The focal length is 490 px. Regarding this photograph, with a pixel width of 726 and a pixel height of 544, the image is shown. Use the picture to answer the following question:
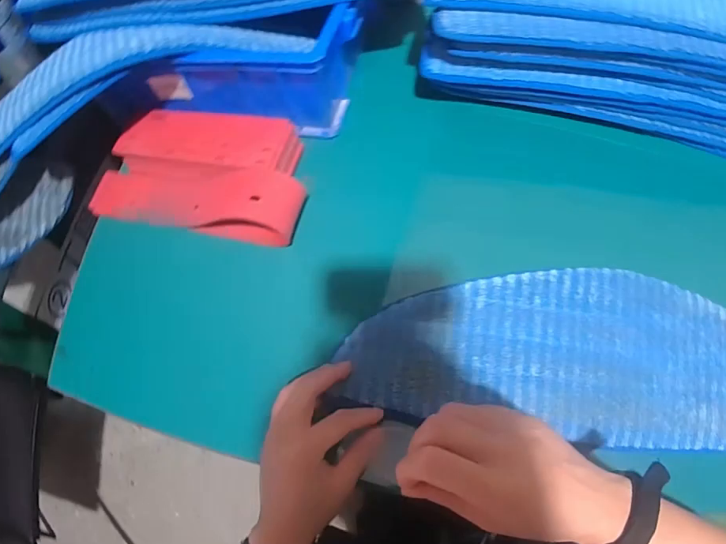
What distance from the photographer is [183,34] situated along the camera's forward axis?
42.1cm

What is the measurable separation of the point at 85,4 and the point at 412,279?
51.0 centimetres

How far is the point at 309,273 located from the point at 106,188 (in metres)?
0.290

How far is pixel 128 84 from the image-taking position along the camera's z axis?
1.710ft

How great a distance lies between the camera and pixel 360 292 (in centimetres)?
45.7

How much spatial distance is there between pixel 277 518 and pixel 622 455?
0.296 metres

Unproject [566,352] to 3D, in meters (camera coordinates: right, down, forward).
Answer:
(0.173, 0.071, 0.387)

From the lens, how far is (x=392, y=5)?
560 mm

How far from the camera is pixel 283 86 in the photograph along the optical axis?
464mm

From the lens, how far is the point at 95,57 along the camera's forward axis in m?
0.396

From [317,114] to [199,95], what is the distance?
0.469ft

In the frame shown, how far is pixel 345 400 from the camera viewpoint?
0.395 metres

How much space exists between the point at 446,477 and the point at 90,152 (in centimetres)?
68.2

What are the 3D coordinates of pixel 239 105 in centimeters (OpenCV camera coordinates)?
(-14.1, -17.8, 49.8)

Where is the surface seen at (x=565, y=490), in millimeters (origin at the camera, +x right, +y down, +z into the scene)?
(106, 122, 231)

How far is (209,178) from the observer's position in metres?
0.478

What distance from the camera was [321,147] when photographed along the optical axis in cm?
51.9
